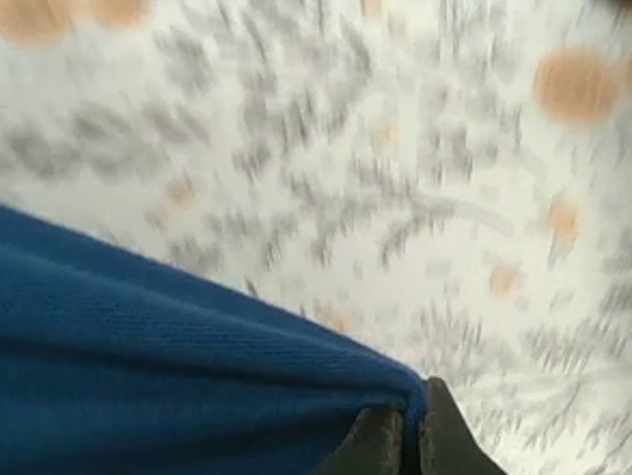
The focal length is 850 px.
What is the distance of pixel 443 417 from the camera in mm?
121

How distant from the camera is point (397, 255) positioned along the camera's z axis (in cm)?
38.7

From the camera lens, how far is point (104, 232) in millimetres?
399

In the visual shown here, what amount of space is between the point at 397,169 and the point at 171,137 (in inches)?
4.18

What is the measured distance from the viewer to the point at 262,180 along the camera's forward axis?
400mm

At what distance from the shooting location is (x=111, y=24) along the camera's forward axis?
1.390 feet

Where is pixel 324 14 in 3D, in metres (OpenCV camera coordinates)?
(0.005, -0.107, 0.418)

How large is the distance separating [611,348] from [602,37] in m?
0.152

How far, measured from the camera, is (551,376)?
0.369 meters

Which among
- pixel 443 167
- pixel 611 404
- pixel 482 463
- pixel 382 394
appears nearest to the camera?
pixel 482 463

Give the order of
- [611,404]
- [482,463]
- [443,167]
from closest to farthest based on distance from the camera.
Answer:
1. [482,463]
2. [611,404]
3. [443,167]

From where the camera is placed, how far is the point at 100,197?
40.4 cm

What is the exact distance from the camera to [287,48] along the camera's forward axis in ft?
1.360

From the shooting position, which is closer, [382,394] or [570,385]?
[382,394]

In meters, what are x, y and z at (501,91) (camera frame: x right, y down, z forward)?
(0.089, -0.070, 0.402)

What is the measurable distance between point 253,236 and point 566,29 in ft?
0.594

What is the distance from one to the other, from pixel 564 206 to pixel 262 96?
0.495 feet

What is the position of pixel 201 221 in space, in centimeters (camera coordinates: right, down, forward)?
(-5.1, -0.7, 39.7)

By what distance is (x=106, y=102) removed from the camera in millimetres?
414

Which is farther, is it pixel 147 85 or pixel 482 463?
pixel 147 85

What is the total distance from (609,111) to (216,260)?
7.77 inches

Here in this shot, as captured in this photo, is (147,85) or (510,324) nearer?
(510,324)

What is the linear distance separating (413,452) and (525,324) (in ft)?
0.904
